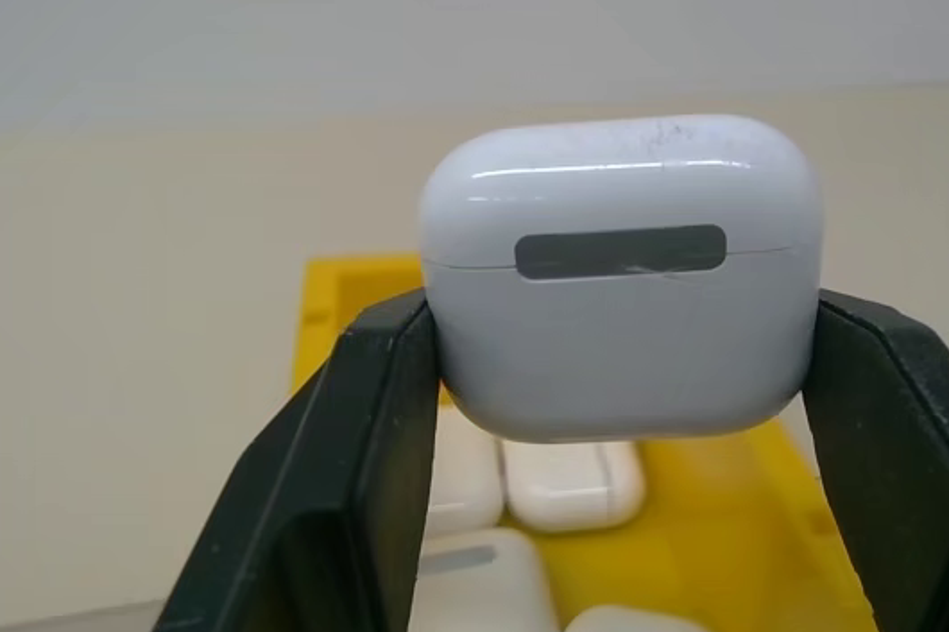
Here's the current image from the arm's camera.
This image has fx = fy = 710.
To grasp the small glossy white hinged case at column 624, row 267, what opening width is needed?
Roughly 4.7cm.
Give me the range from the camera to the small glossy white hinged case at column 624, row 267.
Estimated at 8.3cm.
